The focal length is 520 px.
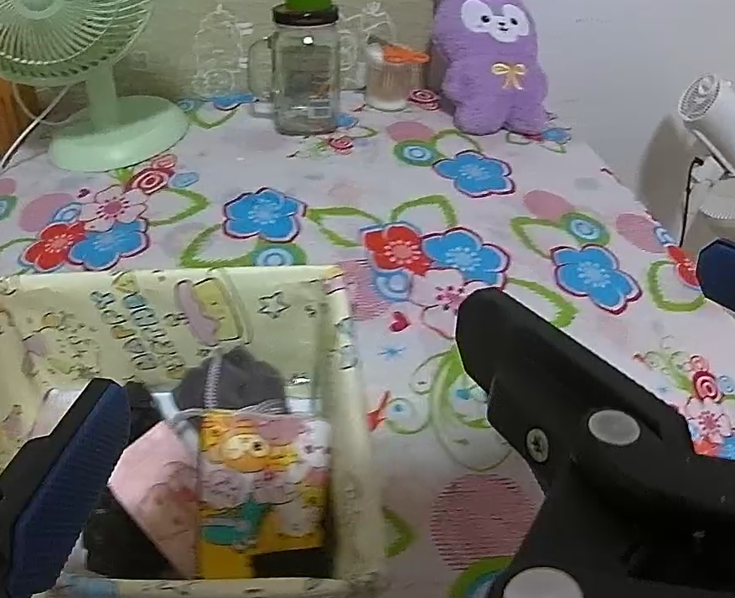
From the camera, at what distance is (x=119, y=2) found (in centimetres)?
35.2

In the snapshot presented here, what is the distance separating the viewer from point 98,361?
25.5 centimetres

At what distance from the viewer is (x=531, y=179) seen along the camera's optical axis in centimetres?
50.4

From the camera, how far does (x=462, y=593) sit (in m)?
0.223

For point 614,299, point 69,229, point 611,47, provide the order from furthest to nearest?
point 611,47, point 69,229, point 614,299

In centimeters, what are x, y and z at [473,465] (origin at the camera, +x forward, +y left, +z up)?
(27.7, -6.0, -9.5)

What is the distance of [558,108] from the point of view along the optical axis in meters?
0.735

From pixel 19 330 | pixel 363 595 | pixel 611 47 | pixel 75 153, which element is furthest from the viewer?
pixel 611 47

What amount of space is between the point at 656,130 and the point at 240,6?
2.400 feet

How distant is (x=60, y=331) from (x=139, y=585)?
0.161 metres

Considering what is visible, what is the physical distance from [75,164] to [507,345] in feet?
1.779

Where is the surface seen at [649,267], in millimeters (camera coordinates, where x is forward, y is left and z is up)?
(412, -253, 22)

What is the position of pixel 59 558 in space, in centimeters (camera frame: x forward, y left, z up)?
(7.3, 5.4, -4.9)

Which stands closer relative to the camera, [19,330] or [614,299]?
[19,330]

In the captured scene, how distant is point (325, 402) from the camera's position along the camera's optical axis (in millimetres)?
229

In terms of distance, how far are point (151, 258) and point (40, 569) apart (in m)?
0.351

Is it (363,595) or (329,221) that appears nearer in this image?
(363,595)

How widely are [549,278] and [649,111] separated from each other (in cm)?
59.4

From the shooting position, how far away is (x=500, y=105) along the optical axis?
0.553 m

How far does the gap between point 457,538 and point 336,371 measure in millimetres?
120

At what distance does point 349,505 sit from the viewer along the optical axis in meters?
0.165

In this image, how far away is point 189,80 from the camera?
0.612m

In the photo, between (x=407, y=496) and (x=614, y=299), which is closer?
(x=407, y=496)
